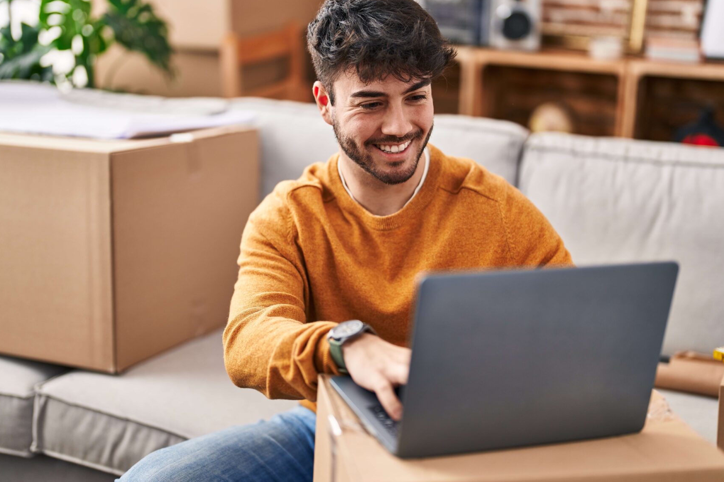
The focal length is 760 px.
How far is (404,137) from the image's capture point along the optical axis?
1.06 m

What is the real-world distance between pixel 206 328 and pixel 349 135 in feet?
2.50

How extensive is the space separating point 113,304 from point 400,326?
0.60 m

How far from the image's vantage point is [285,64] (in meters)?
3.35

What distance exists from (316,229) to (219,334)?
2.05 ft

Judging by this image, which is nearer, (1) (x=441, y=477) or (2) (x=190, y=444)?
(1) (x=441, y=477)

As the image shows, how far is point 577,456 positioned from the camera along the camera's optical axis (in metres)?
0.69

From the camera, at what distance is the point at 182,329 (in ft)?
5.28

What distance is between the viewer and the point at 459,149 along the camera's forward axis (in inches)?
63.6

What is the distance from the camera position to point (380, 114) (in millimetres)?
1052

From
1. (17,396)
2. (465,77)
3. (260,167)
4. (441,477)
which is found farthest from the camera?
(465,77)

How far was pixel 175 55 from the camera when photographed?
3208 millimetres

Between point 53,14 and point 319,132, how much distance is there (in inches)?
51.9

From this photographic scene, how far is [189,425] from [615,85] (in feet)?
8.65

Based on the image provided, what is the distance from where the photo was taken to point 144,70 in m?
3.23

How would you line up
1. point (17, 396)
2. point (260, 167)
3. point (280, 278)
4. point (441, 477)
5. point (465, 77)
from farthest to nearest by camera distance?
point (465, 77) > point (260, 167) > point (17, 396) > point (280, 278) > point (441, 477)

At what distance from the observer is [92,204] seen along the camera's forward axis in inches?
54.9

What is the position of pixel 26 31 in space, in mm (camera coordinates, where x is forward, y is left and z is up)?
(2432, 1076, 673)

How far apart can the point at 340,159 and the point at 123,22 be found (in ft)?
5.47

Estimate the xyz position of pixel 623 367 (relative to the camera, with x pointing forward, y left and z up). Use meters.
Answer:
(0.71, -0.24, -0.12)

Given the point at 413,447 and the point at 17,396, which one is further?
the point at 17,396

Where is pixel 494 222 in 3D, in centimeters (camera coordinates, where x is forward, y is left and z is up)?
(114, -20, 3)

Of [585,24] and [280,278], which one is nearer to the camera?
[280,278]
